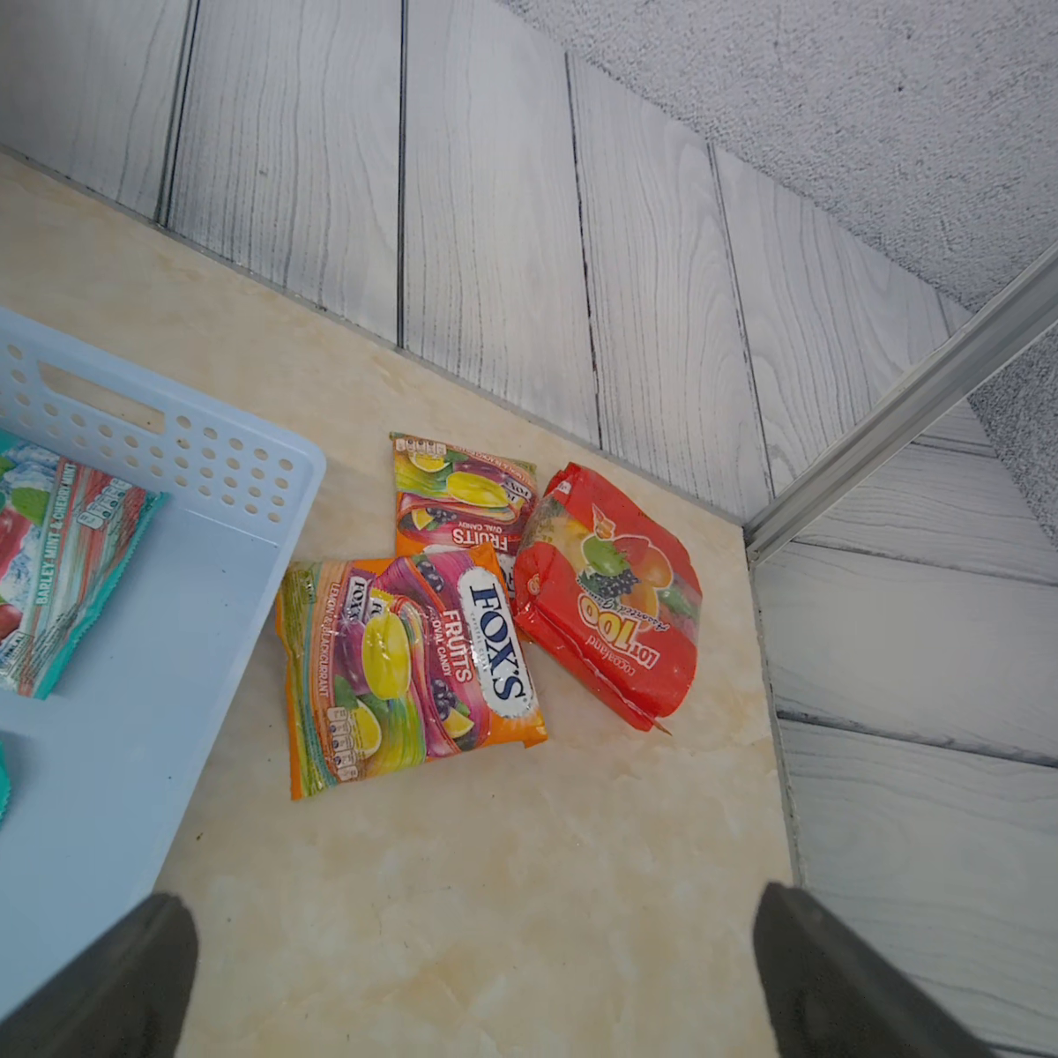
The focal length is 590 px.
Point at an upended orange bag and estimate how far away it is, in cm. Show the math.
Pixel: (605, 578)
Edge pixels: (528, 525), (695, 667)
Size in the image = √((695 − 528)² + (667 − 525)²) = 219 px
Real size ≈ 14.8 cm
Distance = focal length × real size ÷ size in the image = 590 × 14.8 ÷ 219 = 39.9 cm
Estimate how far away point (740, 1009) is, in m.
0.354
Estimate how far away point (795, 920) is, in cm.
8.3
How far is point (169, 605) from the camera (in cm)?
34.2
